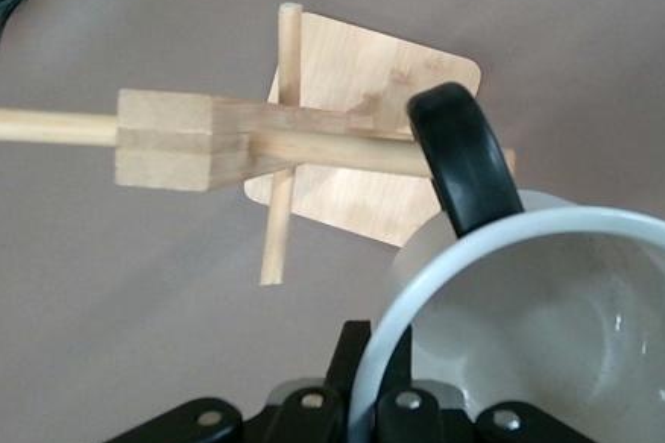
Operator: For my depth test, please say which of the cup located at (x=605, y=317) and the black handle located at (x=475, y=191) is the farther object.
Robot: The cup is deeper.
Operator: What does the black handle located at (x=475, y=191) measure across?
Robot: 1.6 centimeters or so.
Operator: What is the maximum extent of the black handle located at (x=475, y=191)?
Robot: About 3.4 centimeters.
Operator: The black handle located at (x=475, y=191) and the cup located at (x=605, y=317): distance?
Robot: It comes to 9.7 centimeters.
